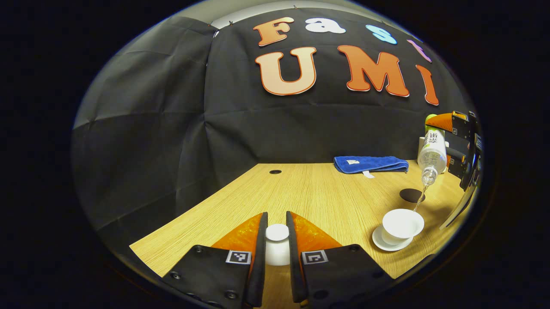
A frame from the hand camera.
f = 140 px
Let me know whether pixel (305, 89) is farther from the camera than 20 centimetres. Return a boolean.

true

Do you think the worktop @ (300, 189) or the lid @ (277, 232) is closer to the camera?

the lid

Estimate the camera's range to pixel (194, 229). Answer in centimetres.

21.4 centimetres

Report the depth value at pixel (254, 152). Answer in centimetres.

72.2 centimetres

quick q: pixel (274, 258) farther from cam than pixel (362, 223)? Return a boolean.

false

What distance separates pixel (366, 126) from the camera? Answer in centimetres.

52.9 centimetres

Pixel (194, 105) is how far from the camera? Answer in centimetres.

54.8 centimetres

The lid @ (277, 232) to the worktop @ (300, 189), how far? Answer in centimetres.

34.3 centimetres

